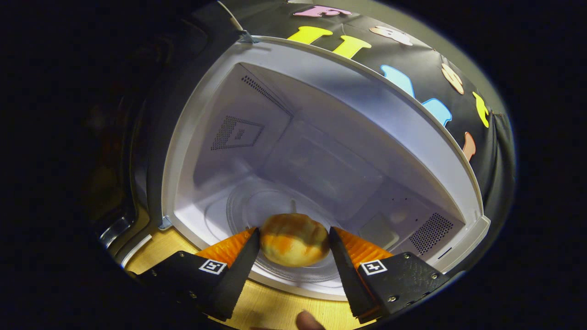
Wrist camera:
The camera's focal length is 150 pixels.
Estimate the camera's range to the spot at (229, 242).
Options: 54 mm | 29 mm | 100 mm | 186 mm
100 mm
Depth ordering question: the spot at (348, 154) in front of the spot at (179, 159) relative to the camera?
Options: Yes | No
No
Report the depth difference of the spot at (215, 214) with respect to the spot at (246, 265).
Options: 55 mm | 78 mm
78 mm
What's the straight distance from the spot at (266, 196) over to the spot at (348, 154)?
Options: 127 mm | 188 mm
188 mm
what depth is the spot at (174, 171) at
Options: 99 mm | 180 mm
99 mm
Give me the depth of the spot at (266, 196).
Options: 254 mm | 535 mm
254 mm
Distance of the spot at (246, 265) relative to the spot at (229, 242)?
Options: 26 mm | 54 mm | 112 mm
26 mm
